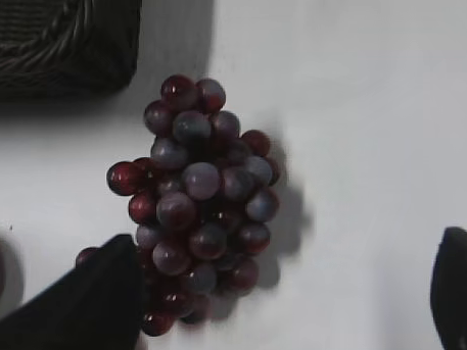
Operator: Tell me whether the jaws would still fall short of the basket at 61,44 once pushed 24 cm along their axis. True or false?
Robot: false
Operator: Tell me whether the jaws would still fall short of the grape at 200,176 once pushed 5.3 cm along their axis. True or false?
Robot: true
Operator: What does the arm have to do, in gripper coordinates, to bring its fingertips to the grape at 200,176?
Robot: 4.1 cm to the left, 3.0 cm down, 12.0 cm forward
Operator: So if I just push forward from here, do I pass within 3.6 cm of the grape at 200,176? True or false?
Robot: false
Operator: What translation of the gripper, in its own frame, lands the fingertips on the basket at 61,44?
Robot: 11.3 cm to the left, 2.4 cm up, 16.4 cm forward
